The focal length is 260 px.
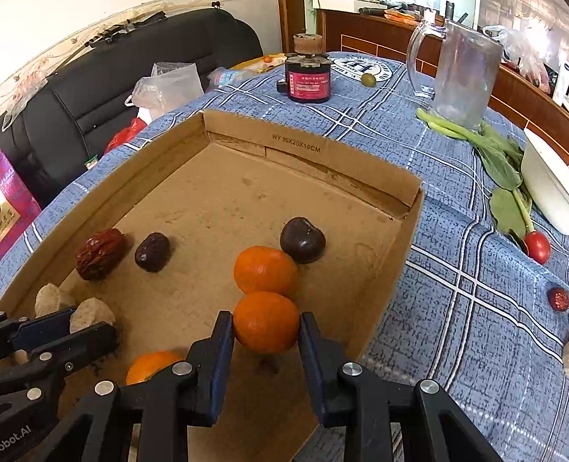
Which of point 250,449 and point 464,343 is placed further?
point 464,343

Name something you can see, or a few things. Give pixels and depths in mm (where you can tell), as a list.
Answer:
- dark jar (307,78): 276 mm
- shallow cardboard tray (309,148): 190 mm
- small red date (558,298)
- orange mandarin (266,320): 103 mm
- white bowl (552,187)
- glass jug (460,80)

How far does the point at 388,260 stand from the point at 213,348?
0.116 metres

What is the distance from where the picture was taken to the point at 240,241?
17.1 centimetres

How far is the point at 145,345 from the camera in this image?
0.125 meters

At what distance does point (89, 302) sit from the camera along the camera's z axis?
118 mm

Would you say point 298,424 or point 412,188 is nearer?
point 298,424

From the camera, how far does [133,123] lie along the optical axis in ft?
1.810

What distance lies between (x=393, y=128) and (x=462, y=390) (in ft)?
0.854

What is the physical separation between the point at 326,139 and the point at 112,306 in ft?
0.611

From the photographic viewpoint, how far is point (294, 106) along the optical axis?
0.280 m

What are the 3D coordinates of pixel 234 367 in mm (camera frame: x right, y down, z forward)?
(-25, 71, 121)

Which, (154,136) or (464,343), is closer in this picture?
(464,343)

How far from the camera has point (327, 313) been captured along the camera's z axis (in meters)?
0.140

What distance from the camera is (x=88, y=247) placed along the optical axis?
142 mm

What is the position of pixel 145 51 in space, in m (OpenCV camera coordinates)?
(-0.504, -0.705, 0.720)

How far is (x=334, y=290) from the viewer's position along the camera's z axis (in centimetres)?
14.9

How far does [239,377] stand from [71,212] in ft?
0.564
